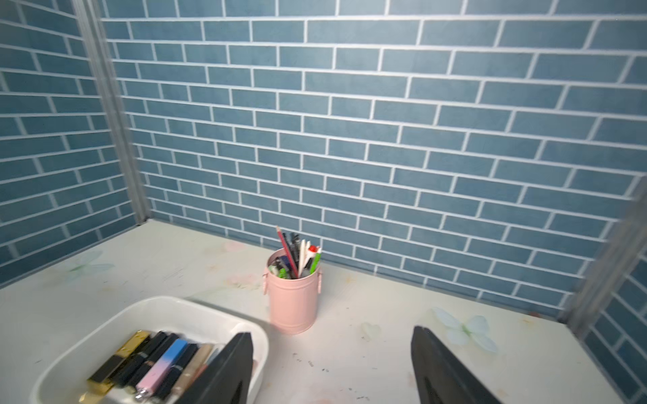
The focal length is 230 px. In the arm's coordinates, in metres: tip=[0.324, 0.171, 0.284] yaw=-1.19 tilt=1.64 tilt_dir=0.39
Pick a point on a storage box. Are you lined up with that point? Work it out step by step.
Storage box: pixel (167, 313)
Spot straight below the gripper: below the picture
Error right in the picture ≈ -0.272 m
Error up in the picture ≈ 0.234 m
Picture right, in the arm's axes = (cos(yaw), sin(yaw)) = (cos(-1.19), sin(-1.19)) = (0.372, -0.928)
Picture up, in the arm's axes = (-sin(yaw), cos(yaw)) = (0.928, 0.372)
Move = error right · picture right + error up · picture up = -0.272 · (0.372, -0.928) + 0.234 · (0.928, 0.372) = (0.116, 0.339) m
Goal = tip + move = (0.324, 0.171) + (0.116, 0.339) = (0.440, 0.510) m
Length of the move = √(0.116² + 0.339²) = 0.358 m
Lined up (within 0.02 m)? 0.358 ≥ 0.02, so no
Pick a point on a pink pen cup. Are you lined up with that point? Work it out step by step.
Pink pen cup: pixel (293, 293)
Spot straight below the gripper: below the picture
Error right in the picture ≈ -0.048 m
Error up in the picture ≈ 0.240 m
Picture right, in the arm's axes = (cos(yaw), sin(yaw)) = (cos(-1.19), sin(-1.19)) = (0.372, -0.928)
Picture up, in the arm's axes = (-sin(yaw), cos(yaw)) = (0.928, 0.372)
Move = error right · picture right + error up · picture up = -0.048 · (0.372, -0.928) + 0.240 · (0.928, 0.372) = (0.205, 0.134) m
Goal = tip + move = (0.324, 0.171) + (0.205, 0.134) = (0.529, 0.305) m
Length of the move = √(0.205² + 0.134²) = 0.245 m
Lined up (within 0.02 m)? 0.245 ≥ 0.02, so no
